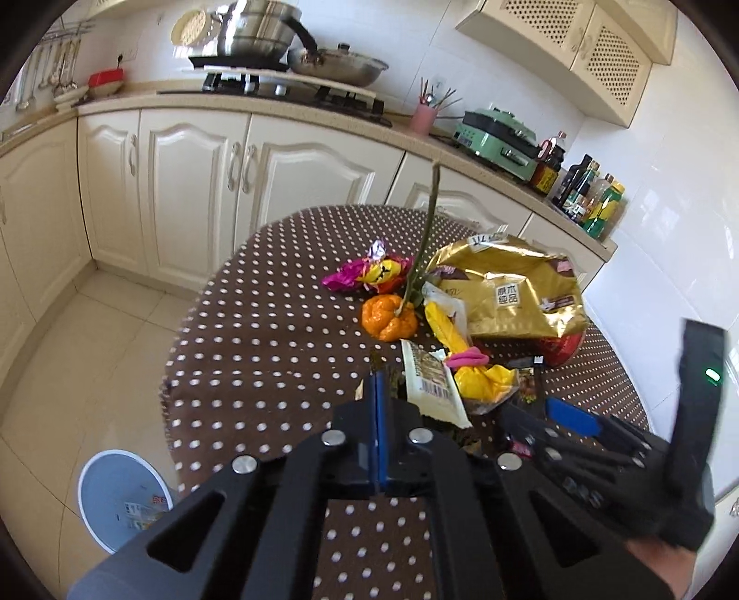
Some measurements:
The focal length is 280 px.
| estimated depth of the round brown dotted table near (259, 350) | 16.4 centimeters. |
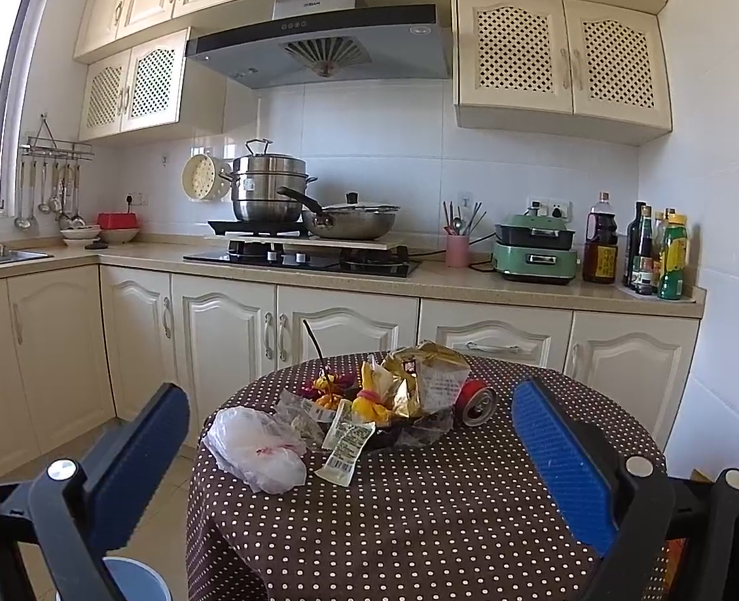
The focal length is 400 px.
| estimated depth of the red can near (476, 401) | 47.3 centimeters. |
